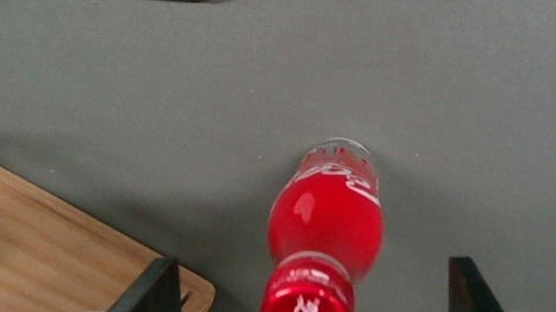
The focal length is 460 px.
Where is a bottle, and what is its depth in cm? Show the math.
Location: (325, 218)
Edges: (269, 248), (375, 258)
Span in pixels = sqrt((375 - 269)**2 + (258 - 248)**2) = 106 px
True span ~ 4.7 cm
Depth = focal length * true span / span in pixels = 460 * 4.7 / 106 = 20.4 cm
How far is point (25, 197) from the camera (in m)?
0.290
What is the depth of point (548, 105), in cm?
30.6
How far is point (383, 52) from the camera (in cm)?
30.6
